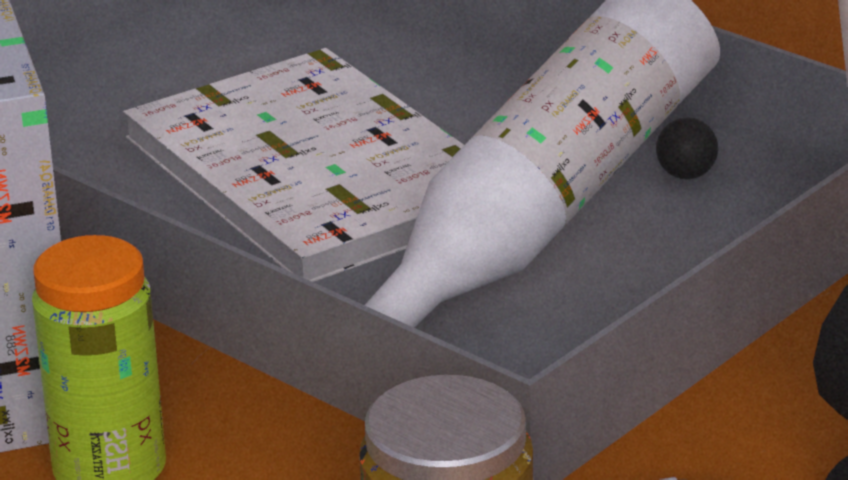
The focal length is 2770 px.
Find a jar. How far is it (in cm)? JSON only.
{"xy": [98, 360], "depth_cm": 144.9}
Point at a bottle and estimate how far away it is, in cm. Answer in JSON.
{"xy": [549, 150], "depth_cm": 160.9}
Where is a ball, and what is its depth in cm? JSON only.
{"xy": [687, 148], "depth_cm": 175.2}
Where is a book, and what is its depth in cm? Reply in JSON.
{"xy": [300, 159], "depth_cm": 177.3}
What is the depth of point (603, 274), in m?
1.680
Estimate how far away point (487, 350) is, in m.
1.611
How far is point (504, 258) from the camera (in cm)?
160.2
